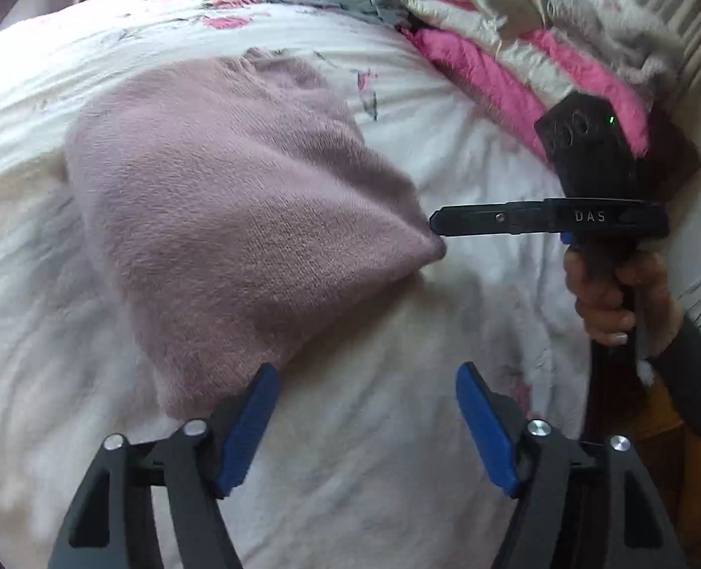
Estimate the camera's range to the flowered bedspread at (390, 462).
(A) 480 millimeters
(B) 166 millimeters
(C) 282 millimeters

(B)

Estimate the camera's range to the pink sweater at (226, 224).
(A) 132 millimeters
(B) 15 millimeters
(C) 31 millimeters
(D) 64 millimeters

(A)

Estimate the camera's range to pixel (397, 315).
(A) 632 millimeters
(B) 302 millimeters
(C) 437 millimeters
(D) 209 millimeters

(D)

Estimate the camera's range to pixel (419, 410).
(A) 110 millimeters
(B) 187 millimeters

(B)

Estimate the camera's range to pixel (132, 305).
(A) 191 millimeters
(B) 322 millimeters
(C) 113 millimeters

(C)

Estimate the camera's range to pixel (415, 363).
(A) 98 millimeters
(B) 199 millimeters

(B)

